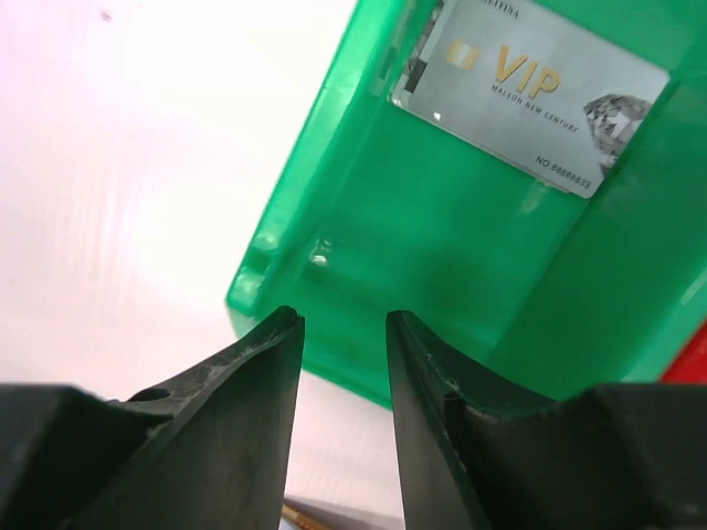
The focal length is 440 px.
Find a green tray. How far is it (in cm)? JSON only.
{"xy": [443, 243], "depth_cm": 19.8}
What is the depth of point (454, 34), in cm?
17.3
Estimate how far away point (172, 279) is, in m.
0.218
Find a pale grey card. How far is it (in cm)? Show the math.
Location: (530, 105)
Opposite edges: (428, 34), (630, 140)
Apparent span = √((630 − 428)² + (140 − 34)²) = 228 px
Physical span ≈ 9.4 cm
Distance from the camera = focal length × physical span / apparent span = 440 × 9.4 / 228 = 18.1 cm
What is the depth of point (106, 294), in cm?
22.4
